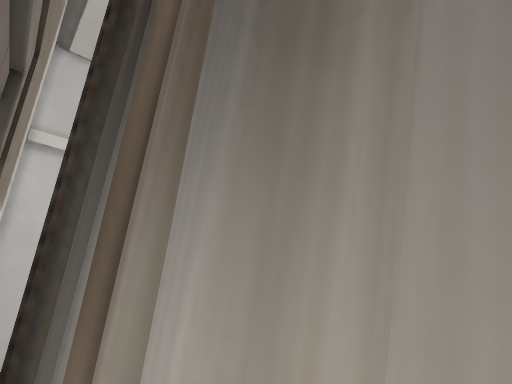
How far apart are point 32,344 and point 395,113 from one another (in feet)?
1.956

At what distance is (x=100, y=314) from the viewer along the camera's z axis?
1.224 ft

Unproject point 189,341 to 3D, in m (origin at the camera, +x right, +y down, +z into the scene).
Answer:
(-0.047, 0.106, 0.220)

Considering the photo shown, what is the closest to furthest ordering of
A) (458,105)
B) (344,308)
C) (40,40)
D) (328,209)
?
(458,105)
(344,308)
(328,209)
(40,40)

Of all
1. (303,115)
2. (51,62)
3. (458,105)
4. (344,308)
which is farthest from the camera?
(51,62)

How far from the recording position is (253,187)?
23.2 cm

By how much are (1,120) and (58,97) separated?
149.1cm

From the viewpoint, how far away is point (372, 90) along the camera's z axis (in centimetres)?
21.6

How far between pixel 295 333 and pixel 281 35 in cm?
23.1

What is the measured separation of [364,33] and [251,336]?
9.25 inches

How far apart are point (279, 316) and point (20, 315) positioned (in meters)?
0.779

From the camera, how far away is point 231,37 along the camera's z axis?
0.287 metres

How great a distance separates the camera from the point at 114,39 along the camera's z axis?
24.48 inches

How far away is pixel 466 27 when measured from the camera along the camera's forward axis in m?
0.121

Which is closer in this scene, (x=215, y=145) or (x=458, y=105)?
(x=458, y=105)

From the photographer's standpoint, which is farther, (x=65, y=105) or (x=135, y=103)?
(x=65, y=105)

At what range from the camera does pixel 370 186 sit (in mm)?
200

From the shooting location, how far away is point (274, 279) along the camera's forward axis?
0.215m

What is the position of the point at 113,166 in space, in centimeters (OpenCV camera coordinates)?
(-16.0, -2.9, 34.8)

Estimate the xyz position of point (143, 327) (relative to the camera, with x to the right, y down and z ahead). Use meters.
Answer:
(-0.122, 0.147, 0.336)

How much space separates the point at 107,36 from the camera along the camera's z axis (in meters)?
0.756

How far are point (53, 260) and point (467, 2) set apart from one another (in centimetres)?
60.4
